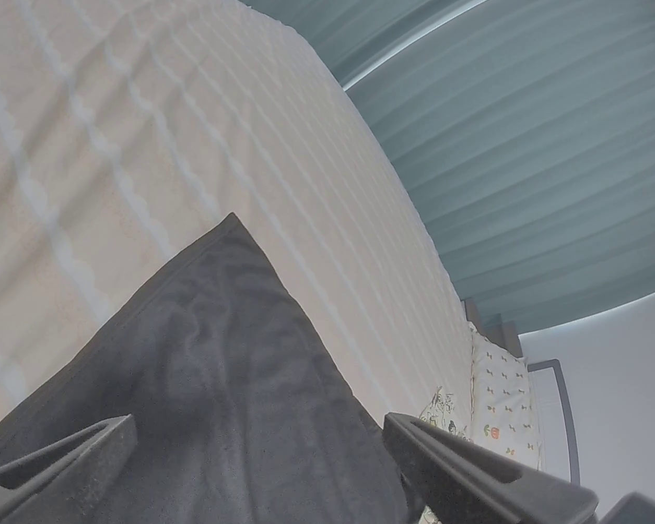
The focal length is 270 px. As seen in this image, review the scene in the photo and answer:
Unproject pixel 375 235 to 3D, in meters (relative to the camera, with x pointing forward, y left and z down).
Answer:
(0.627, -0.108, -0.060)

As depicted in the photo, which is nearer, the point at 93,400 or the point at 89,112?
the point at 93,400

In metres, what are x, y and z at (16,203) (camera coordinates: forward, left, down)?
(0.107, 0.207, -0.049)

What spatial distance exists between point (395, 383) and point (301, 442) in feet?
0.902

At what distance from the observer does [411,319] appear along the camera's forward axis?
644mm

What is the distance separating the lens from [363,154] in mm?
836

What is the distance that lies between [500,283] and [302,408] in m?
1.729

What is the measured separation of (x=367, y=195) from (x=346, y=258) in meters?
0.285

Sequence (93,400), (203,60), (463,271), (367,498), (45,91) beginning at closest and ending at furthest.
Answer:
(93,400), (45,91), (367,498), (203,60), (463,271)

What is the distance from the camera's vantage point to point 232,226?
269mm

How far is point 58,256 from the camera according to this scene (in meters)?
0.125

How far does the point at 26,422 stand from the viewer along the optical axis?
73 mm

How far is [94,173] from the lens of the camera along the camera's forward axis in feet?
0.537

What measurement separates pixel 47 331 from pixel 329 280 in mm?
338

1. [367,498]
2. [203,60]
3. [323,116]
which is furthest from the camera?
[323,116]

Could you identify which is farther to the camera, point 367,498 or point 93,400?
point 367,498

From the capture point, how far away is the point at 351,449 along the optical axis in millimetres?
302

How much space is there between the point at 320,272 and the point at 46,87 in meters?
0.385

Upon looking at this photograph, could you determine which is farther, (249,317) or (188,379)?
(249,317)

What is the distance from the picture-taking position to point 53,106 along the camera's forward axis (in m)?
0.142

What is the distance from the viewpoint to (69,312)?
0.121 meters

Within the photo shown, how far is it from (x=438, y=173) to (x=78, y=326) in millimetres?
1584

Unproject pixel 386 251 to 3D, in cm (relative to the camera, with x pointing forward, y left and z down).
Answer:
(65.5, -13.9, -2.6)
